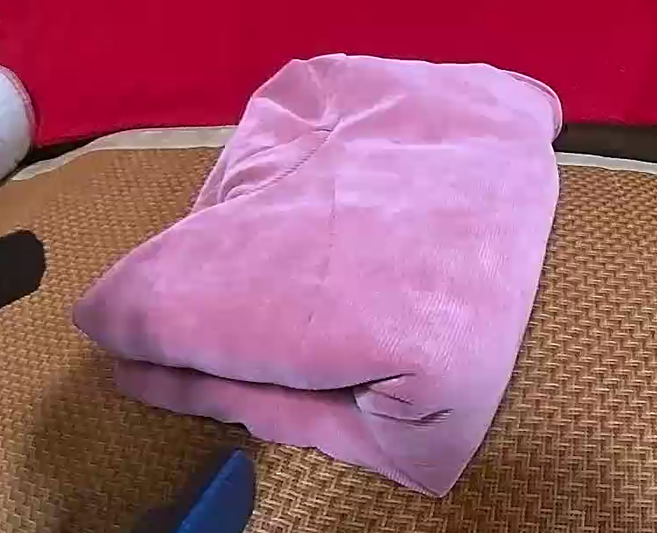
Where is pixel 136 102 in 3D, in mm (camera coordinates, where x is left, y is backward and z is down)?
(252, -636, -202)

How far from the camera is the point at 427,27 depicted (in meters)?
0.500

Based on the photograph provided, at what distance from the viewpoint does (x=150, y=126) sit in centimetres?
64.6

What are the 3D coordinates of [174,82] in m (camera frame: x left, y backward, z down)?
(0.195, -0.615, -0.218)

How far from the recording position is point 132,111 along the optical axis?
0.642 m

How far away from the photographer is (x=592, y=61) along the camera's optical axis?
44.4cm

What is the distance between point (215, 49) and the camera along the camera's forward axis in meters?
0.587

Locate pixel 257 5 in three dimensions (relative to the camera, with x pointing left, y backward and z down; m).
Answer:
(0.092, -0.555, -0.287)

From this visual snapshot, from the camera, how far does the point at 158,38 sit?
1.973 ft

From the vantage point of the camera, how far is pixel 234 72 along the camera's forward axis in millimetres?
591

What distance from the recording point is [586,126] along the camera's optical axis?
46.7 centimetres

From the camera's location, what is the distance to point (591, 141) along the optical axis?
0.469 m
